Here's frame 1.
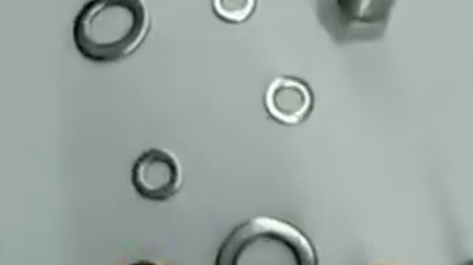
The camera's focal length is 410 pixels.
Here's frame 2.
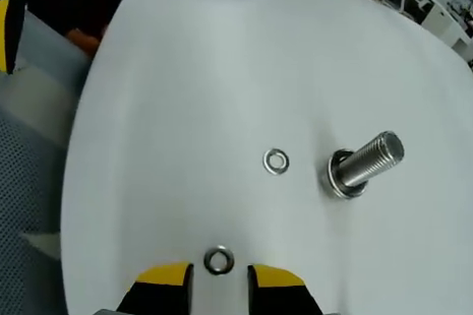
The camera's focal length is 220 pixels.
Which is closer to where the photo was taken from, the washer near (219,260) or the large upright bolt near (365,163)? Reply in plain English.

I'd say the large upright bolt.

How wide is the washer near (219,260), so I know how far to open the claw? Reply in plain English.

Around 2.0 cm across.

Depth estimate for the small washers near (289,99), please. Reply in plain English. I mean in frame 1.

Maybe 15.8 cm.

